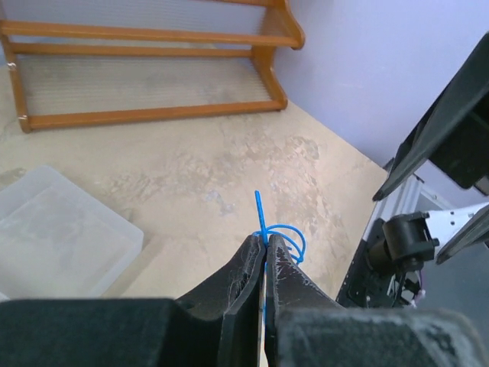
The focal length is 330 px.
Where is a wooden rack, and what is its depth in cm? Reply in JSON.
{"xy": [282, 34], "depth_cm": 69.8}
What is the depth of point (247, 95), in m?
0.755
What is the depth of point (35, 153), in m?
0.503
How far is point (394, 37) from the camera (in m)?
0.652
